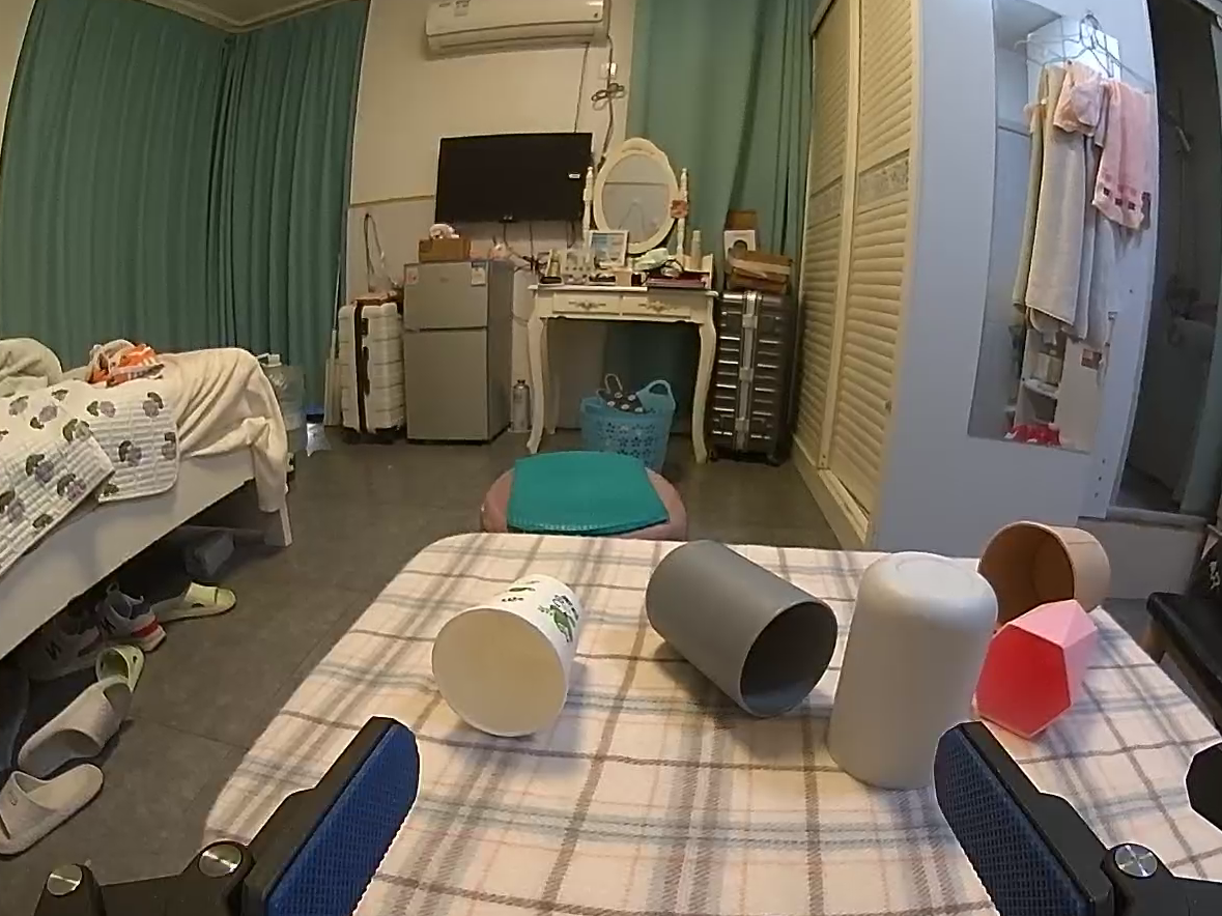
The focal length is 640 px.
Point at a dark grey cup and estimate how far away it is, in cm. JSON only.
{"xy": [739, 628], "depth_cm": 32.1}
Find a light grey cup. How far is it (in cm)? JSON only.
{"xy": [910, 669], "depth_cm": 26.6}
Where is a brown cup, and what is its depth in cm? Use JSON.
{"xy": [1045, 566], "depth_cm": 45.3}
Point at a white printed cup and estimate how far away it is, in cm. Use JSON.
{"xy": [509, 653], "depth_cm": 29.9}
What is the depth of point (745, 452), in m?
2.689
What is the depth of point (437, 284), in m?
2.433
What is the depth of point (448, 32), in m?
2.136
